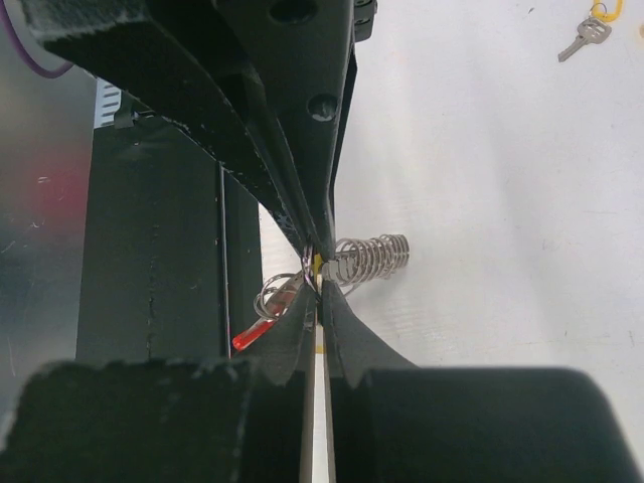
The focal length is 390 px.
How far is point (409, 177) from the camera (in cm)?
33.6
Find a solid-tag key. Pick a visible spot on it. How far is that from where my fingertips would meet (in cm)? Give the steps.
Where the fingertips would meet: pixel (319, 293), depth ≈ 14.9 cm
Solid-tag key: pixel (594, 30), depth ≈ 34.7 cm
Ahead = object depth - fingertip depth = 34.7 - 14.9 = 19.8 cm
Right of the fingertips ≈ 24.3 cm
Down from the fingertips ≈ -21.0 cm
Straight-line distance = √(ahead² + right² + down²) = √(19.8² + 24.3² + (-21.0)²) = 37.7 cm
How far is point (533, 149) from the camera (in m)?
0.326
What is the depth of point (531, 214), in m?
0.312
